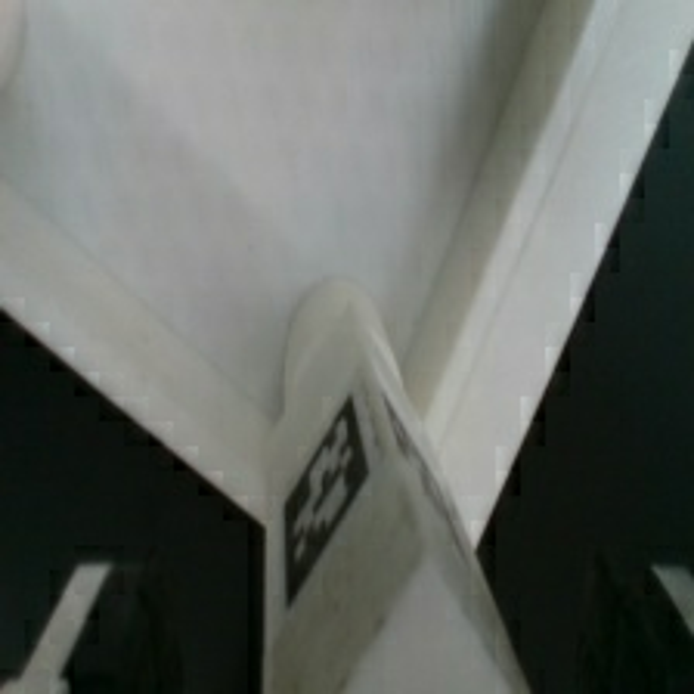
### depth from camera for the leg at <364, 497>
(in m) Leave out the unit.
0.081

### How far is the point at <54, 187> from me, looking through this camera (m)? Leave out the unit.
0.134

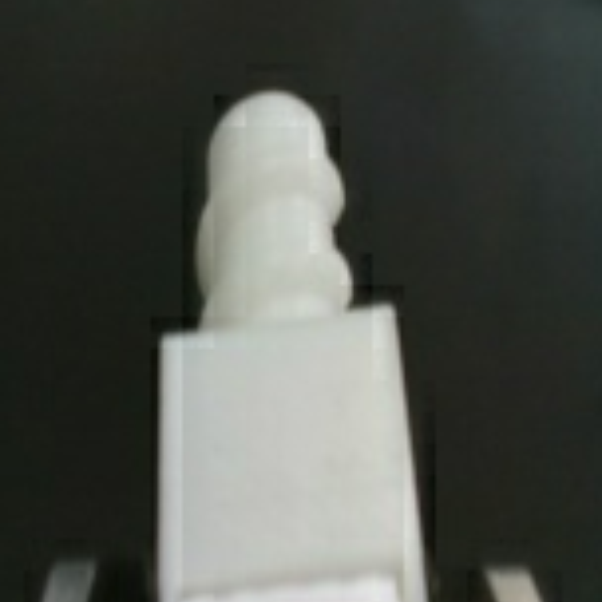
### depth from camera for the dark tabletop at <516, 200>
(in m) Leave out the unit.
0.205

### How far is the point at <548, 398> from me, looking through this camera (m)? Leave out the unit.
0.207

